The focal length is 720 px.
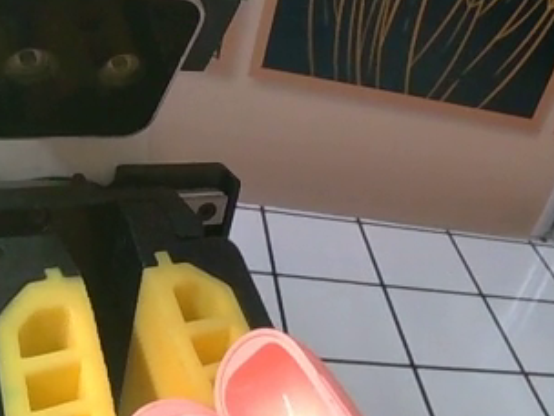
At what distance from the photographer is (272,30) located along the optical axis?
69.6 centimetres

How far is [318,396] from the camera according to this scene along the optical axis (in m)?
0.126

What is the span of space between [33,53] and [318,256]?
53.8 centimetres

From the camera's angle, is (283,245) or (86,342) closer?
(86,342)

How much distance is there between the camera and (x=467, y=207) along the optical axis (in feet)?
2.735

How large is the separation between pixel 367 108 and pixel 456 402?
333 millimetres

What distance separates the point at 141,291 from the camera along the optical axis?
0.160 m

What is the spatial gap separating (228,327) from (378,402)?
38.9cm

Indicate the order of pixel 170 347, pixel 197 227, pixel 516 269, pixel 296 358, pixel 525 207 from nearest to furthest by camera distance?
pixel 296 358 < pixel 170 347 < pixel 197 227 < pixel 516 269 < pixel 525 207

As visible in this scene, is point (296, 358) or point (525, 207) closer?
point (296, 358)

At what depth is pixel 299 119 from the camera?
0.747 metres

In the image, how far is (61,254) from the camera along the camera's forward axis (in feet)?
0.505

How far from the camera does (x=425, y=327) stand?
23.80 inches

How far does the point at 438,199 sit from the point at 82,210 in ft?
2.270

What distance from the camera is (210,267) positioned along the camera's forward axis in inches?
6.55

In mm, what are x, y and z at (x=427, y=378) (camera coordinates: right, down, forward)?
(117, 132, 552)

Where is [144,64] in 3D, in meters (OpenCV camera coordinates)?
(-0.026, -0.028, 0.144)

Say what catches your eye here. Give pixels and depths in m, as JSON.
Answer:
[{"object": "case", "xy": [261, 402], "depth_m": 0.133}]
